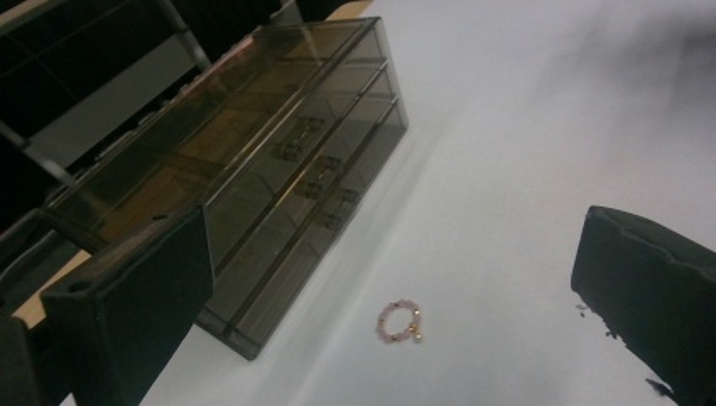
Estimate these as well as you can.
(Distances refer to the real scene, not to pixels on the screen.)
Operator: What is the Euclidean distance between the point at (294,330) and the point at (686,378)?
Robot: ~0.213 m
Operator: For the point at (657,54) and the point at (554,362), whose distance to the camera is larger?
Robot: the point at (657,54)
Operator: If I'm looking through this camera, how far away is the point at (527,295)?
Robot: ~0.214 m
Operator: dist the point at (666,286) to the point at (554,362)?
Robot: ~0.148 m
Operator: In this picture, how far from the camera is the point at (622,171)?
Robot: ~0.247 m
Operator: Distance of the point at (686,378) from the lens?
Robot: ~0.061 m
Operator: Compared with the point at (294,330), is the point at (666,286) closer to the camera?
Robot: yes
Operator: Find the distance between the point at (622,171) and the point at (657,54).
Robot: ~0.142 m
